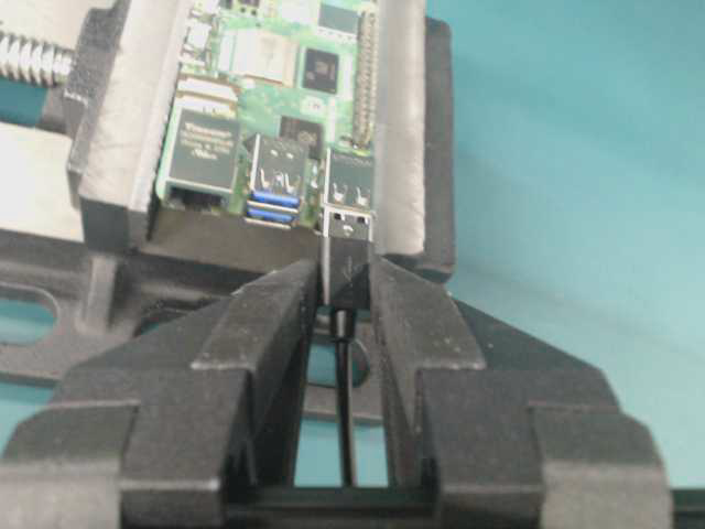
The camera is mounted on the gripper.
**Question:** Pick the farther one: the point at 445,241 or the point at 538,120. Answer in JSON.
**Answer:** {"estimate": "point at 538,120"}

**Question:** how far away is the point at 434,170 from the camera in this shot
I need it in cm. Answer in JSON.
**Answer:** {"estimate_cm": 23.2}

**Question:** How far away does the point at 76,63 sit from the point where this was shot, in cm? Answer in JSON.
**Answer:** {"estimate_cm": 21.0}

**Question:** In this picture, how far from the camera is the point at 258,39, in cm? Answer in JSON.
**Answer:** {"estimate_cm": 21.9}

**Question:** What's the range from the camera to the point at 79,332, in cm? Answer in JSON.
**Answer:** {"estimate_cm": 21.5}

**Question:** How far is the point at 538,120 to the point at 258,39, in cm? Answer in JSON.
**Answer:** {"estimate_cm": 17.1}

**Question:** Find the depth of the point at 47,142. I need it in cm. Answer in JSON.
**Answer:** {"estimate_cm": 21.5}

